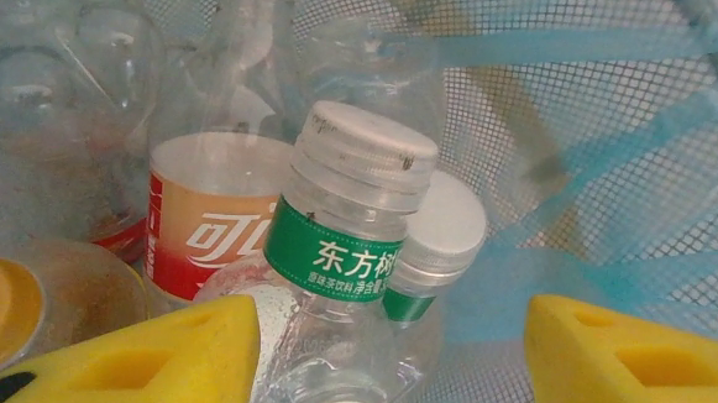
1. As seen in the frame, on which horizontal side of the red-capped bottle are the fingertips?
Right.
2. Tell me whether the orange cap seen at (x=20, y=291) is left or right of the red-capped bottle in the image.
Left.
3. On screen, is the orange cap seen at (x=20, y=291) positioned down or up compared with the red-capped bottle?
Down.
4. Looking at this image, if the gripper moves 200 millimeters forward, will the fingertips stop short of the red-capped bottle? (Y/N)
N.
